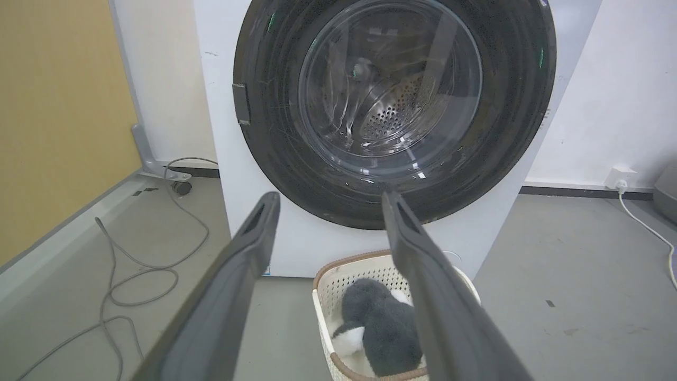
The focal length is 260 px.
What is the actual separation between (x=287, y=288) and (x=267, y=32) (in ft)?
1.85

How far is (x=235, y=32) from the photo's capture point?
0.37 m

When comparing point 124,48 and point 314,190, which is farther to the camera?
point 124,48

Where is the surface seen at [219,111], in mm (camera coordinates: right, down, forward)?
(-195, -123, 433)

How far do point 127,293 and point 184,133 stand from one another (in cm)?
61.4

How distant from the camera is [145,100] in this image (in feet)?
3.08

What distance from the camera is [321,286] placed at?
0.51 meters

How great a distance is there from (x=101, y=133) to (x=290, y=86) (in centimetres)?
76.9

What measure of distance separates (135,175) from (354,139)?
0.91m

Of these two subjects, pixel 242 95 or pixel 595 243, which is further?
pixel 595 243

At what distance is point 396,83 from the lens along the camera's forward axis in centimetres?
45.2

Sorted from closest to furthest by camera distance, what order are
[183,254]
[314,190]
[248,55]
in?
[248,55]
[314,190]
[183,254]

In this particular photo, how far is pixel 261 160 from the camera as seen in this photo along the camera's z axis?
0.45 metres

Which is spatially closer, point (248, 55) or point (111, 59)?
point (248, 55)

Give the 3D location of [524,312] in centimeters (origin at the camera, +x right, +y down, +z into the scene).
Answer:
(47.3, 31.9, 62.8)

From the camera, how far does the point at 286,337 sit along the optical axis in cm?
55.1

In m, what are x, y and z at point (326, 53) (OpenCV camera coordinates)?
(-0.015, -0.213, 0.414)

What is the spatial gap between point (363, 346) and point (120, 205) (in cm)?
96.5

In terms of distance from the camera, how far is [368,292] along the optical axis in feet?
1.77

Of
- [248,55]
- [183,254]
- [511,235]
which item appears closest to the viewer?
[248,55]

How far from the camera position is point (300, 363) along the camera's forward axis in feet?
1.67

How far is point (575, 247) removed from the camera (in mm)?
838

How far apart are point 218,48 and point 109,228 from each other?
0.78 meters
